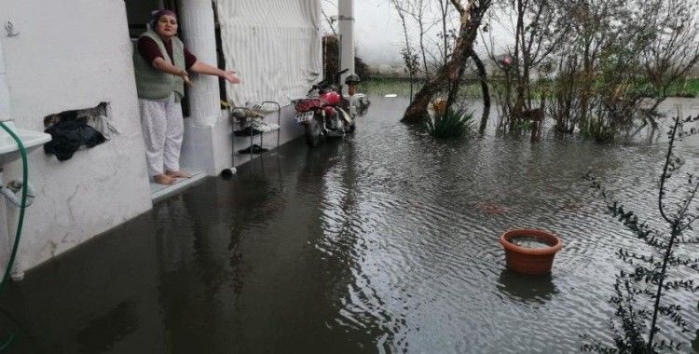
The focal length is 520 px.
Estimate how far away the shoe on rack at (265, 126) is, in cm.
656.2
